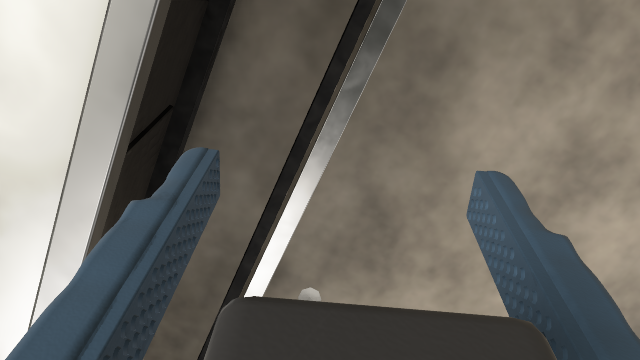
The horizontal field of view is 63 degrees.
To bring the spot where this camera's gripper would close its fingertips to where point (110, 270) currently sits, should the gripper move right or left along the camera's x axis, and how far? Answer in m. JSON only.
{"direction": "left", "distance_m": 0.050}

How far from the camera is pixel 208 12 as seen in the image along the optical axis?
1.043 m

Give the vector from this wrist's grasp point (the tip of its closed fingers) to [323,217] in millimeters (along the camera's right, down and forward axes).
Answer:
(1, 93, 1142)

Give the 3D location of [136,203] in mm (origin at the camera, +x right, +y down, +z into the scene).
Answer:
(-45, 6, 129)

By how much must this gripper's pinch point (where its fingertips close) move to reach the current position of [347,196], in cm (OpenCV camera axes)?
(6.0, 4.0, 111.4)

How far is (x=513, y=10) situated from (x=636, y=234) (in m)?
0.654

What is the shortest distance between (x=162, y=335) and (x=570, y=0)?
1.335 m

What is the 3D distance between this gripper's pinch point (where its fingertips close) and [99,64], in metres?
0.138

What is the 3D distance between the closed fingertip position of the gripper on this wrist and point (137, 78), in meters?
0.125

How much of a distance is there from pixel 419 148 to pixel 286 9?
1.425 feet

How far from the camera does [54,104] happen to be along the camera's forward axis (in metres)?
0.261

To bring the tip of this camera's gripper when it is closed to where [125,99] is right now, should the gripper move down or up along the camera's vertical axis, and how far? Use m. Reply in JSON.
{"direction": "up", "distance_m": 0.038}

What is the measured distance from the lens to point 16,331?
1.068ft

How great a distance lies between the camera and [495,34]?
43.49 inches

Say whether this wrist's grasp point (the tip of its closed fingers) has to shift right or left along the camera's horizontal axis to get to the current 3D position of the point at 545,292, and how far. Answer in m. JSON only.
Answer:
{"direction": "right", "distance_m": 0.039}

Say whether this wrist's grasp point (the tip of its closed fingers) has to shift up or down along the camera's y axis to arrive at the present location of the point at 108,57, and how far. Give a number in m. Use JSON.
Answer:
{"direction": "up", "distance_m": 0.056}

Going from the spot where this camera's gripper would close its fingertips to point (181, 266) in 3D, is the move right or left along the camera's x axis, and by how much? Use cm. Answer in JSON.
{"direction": "left", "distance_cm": 4.2}

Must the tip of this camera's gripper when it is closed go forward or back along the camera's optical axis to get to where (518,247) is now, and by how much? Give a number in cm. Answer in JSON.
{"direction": "back", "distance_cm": 4.4}

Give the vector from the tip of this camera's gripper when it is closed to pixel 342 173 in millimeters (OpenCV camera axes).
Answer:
(46, -17, 1089)

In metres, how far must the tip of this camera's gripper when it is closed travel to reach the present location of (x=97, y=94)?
0.139
